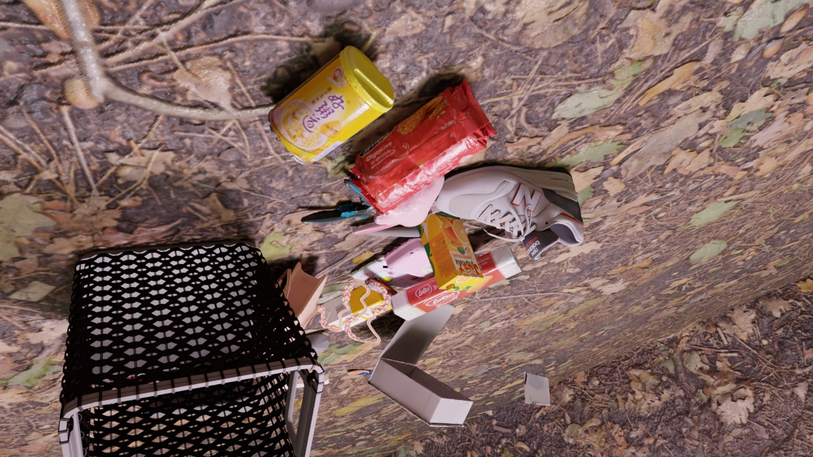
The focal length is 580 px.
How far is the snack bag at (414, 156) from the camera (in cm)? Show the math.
Edges: (356, 191), (481, 107)
Real span across the line of sight ≈ 16.6 cm
Span in pixels = √((481 - 356)² + (191 - 107)²) = 151 px
Depth = focal length · real span / span in pixels = 580 · 16.6 / 151 = 63.8 cm
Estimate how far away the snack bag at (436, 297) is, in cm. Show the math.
Edges: (393, 311), (514, 257)
Real span across the line of sight ≈ 22.5 cm
Span in pixels = √((514 - 393)² + (311 - 257)²) = 133 px
Depth = focal length · real span / span in pixels = 580 · 22.5 / 133 = 98.1 cm
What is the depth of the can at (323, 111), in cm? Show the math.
Edges: (284, 146), (378, 69)
Real span across the line of sight ≈ 11.4 cm
Span in pixels = √((378 - 284)² + (146 - 69)²) = 122 px
Depth = focal length · real span / span in pixels = 580 · 11.4 / 122 = 54.2 cm
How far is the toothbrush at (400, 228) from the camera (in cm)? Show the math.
Edges: (352, 233), (438, 211)
Real span across the line of sight ≈ 12.5 cm
Span in pixels = √((438 - 352)² + (233 - 211)²) = 89 px
Depth = focal length · real span / span in pixels = 580 · 12.5 / 89 = 81.5 cm
